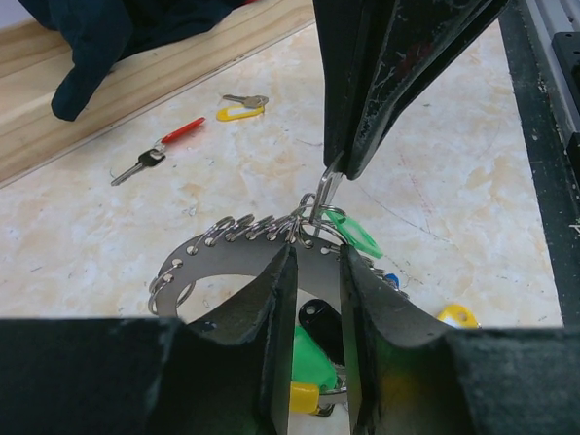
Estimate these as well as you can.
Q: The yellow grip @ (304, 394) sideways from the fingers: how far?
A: left by 7mm
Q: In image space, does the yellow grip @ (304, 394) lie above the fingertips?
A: no
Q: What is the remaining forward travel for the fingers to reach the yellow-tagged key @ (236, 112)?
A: approximately 246mm
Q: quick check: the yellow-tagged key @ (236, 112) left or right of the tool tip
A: left
